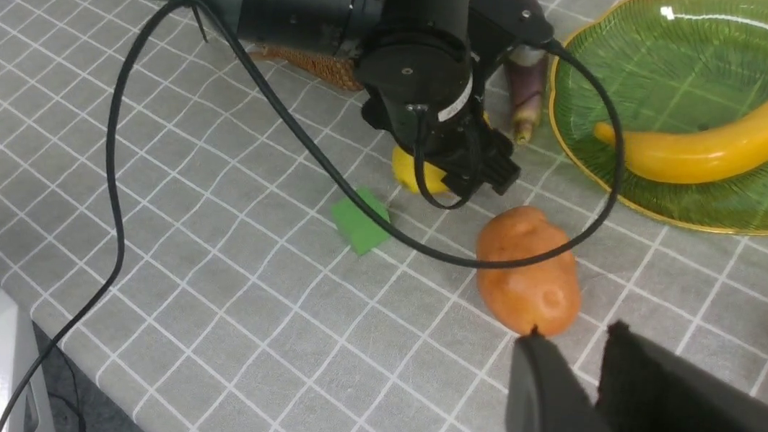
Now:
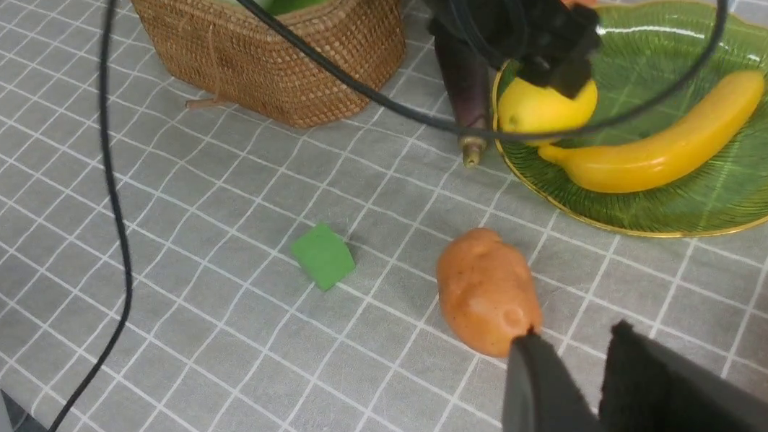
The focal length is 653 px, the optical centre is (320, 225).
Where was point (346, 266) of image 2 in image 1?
[384, 233]
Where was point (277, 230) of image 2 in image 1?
[317, 191]
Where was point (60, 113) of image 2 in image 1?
[108, 55]
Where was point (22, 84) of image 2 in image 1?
[72, 22]
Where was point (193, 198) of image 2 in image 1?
[235, 151]
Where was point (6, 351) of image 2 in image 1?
[40, 284]
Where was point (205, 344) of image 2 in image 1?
[237, 295]
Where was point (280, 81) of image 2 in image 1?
hidden
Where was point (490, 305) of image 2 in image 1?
[529, 284]
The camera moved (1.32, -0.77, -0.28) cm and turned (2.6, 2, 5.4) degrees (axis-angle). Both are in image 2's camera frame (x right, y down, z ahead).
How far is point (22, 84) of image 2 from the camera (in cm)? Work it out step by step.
Same point in image 1: (72, 22)
Lens distortion: small
Without the rotation = (72, 22) rotated by (-2.6, -2, -5.4) degrees = (32, 77)
Parallax in x = 32 - 22 = 10 px
Pixels from centre = 32 - 320 = -288 px
Depth = (focal length * move right - pixels from centre * move ahead) / parallax = (653 * 1.32 - (-288) * (-0.28)) / 10 = (861.96 - 80.64) / 10 = 781.32 / 10 = 78.1 cm
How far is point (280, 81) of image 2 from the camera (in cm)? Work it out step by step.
Same point in image 1: hidden, so can't triangulate
Depth by eye ~ 59.5 cm
